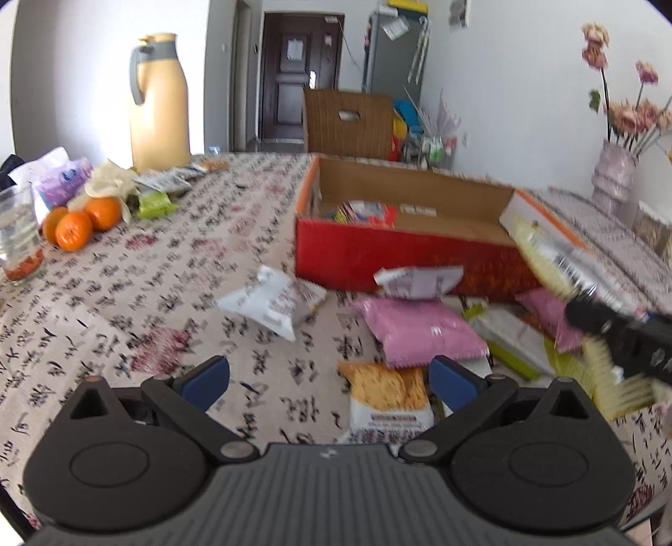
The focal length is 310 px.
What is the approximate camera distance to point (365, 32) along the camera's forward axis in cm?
345.4

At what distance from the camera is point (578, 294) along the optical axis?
14.6 centimetres

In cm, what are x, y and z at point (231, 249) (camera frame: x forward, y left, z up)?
(32.7, 10.7, 3.4)

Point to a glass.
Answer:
(19, 235)

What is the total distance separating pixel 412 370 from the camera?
7.27 inches

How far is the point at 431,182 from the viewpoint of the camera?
0.435 m

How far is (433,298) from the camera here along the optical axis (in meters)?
0.232

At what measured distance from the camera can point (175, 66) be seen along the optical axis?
1.550 ft

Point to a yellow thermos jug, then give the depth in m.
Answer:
[157, 104], 0.480 m

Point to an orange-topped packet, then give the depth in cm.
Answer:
(388,395), 16.8 cm

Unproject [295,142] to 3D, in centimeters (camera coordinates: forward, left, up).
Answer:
(428.9, 50.9, 203.7)

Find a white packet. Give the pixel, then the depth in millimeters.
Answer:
(268,302), 223 millimeters

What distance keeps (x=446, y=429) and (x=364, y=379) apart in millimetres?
113

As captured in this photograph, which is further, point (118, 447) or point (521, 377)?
point (521, 377)

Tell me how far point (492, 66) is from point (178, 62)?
169.0cm

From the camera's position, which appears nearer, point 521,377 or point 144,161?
point 521,377

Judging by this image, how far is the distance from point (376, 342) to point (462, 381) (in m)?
0.132

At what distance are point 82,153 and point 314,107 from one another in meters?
2.859

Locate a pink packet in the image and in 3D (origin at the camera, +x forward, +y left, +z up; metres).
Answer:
(419, 332), at (0.194, -0.057, -0.032)

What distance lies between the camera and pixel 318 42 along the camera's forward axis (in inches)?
141.14

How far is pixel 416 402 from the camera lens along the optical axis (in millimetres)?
164

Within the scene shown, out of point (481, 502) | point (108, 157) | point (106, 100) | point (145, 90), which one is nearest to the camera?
point (481, 502)
